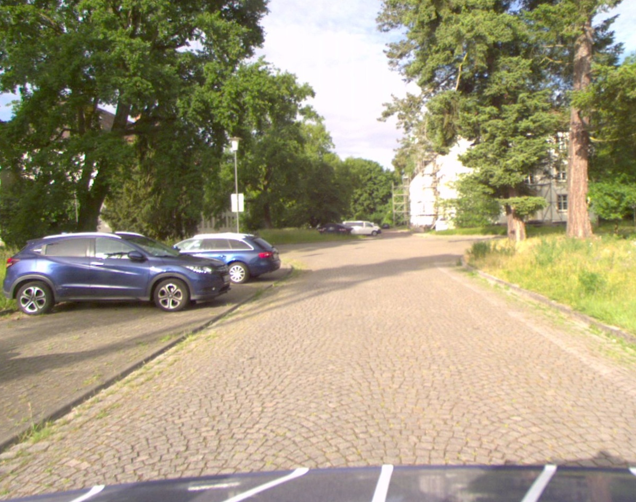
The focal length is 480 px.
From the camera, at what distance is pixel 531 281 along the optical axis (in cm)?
1102

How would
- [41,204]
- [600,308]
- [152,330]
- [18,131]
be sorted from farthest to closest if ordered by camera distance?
[18,131] > [41,204] > [152,330] > [600,308]

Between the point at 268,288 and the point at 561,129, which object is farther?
the point at 561,129

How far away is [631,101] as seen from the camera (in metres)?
15.8

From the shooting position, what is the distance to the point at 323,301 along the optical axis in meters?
10.8

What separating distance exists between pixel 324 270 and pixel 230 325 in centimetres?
938

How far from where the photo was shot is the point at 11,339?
29.5 ft

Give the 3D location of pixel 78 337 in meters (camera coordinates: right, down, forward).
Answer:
(-3.87, 1.41, 8.87)

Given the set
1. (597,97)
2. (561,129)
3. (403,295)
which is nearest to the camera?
(403,295)

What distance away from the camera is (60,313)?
37.5 feet

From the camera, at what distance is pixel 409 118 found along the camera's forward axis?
980 inches

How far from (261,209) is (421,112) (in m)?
44.8

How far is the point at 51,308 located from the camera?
10308mm

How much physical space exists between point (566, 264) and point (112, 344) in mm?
10330

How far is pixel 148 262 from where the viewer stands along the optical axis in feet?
33.3

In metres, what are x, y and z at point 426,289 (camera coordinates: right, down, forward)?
(2.78, 0.95, 11.79)

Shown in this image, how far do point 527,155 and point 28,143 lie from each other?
31.5 m

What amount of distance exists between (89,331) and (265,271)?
5894 millimetres

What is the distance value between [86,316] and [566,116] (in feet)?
72.3

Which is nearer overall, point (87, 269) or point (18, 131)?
point (87, 269)

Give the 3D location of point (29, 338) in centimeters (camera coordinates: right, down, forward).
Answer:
(-463, 142, 891)

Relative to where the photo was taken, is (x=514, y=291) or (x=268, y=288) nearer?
(x=514, y=291)

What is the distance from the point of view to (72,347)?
8.02m
